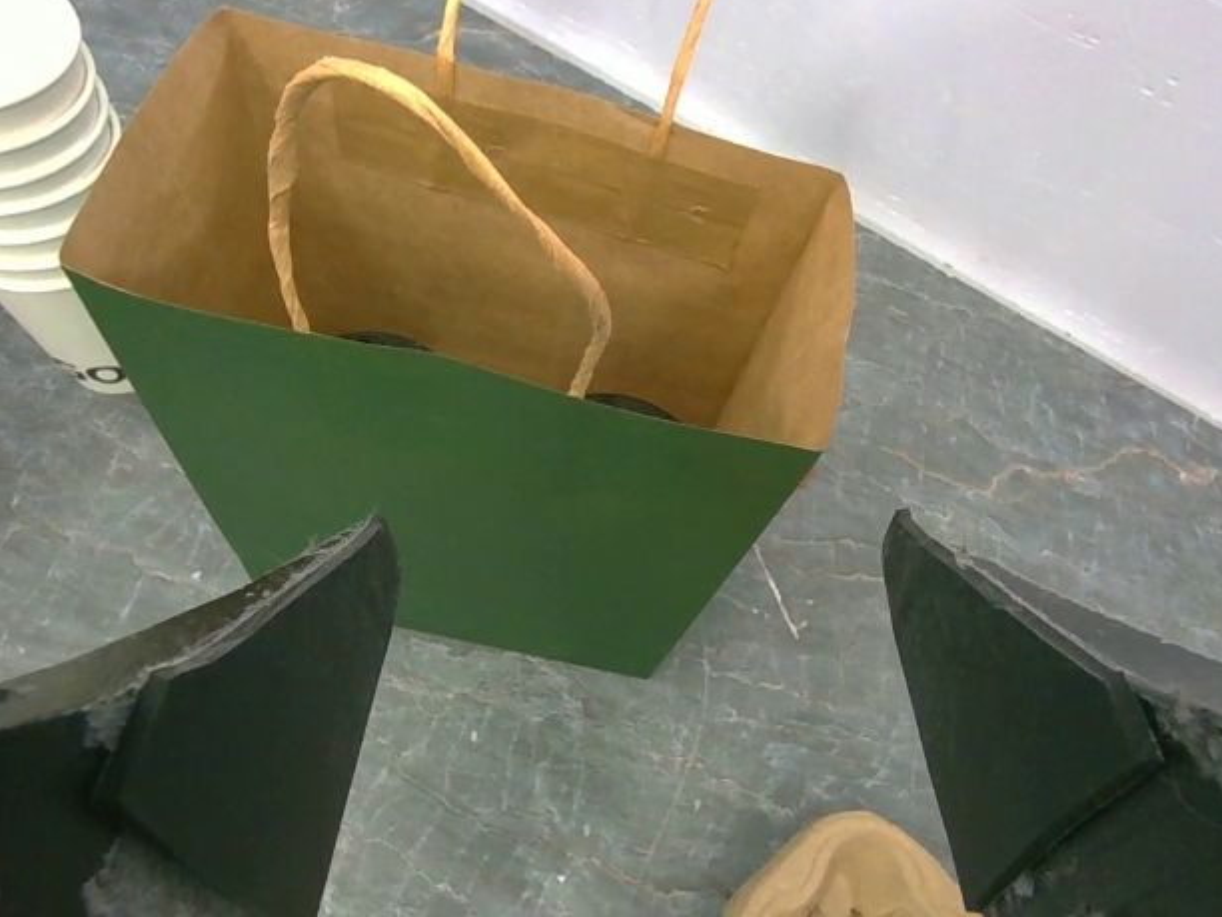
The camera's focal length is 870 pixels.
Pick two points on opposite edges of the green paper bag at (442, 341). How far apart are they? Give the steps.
True size ≈ 21.1 cm
Endpoints: (66, 241), (826, 445)
Size in the image = √((826 - 66)² + (445 - 241)²) = 787 px
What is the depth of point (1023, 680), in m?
0.095
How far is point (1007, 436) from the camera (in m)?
0.601
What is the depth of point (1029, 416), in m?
0.613
